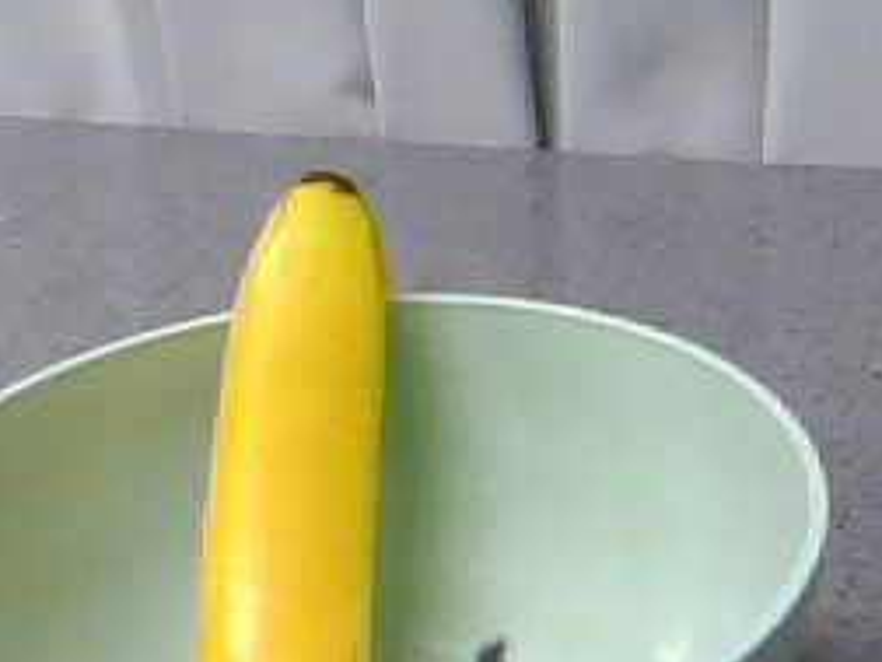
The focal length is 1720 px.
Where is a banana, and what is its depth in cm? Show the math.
Position in the image: (288, 558)
Edges: (212, 480), (376, 488)
Size in pixels = √((376 - 212)² + (488 - 480)²) = 164 px
Physical size ≈ 3.8 cm
Distance = focal length · physical size / size in pixels = 1720 · 3.8 / 164 = 39.9 cm
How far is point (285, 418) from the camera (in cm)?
39.3
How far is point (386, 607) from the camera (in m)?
0.44
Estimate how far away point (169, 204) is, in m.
0.80
